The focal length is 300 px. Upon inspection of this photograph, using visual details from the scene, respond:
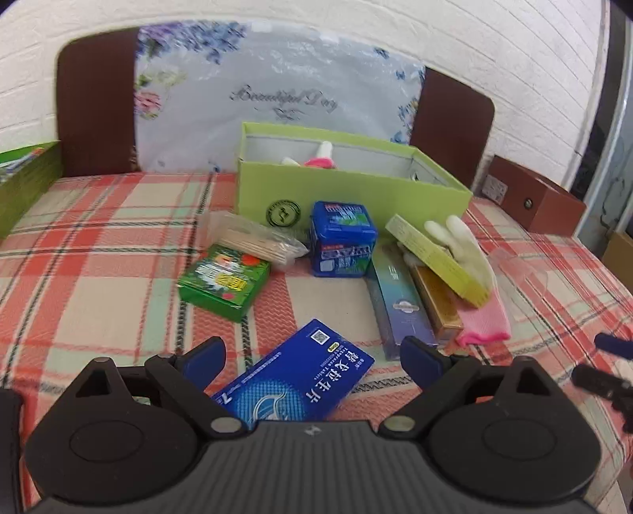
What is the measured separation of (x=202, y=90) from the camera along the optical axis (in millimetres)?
361

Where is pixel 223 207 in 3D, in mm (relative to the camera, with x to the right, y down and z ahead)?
(-108, -73, 344)

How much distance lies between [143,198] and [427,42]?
54.5 centimetres

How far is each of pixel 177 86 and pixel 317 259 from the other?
0.344 metres

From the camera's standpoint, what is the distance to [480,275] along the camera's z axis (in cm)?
26.9

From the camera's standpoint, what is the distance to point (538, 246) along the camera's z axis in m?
0.461

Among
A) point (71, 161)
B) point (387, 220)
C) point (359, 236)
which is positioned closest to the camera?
point (359, 236)

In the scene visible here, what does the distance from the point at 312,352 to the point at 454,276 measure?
0.136 meters

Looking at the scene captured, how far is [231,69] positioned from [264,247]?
0.306m

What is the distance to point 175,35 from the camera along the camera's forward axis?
0.294m

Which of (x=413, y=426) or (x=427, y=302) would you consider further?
(x=427, y=302)

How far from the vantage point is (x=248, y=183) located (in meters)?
0.258

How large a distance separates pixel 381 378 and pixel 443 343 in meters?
0.066

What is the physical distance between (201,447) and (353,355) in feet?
0.496

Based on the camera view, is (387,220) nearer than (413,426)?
No

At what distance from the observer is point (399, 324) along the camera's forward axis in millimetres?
216

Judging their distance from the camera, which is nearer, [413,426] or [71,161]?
[413,426]

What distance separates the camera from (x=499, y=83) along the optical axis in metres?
0.458

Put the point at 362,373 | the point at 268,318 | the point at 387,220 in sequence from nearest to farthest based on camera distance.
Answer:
the point at 362,373 → the point at 268,318 → the point at 387,220

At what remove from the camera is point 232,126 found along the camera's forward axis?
412 millimetres

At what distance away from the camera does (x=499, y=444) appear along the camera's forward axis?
0.144 ft

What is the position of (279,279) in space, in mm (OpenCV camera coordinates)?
(-30, 11, 267)

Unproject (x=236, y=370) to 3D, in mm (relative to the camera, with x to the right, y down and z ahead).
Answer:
(-51, 70, 187)
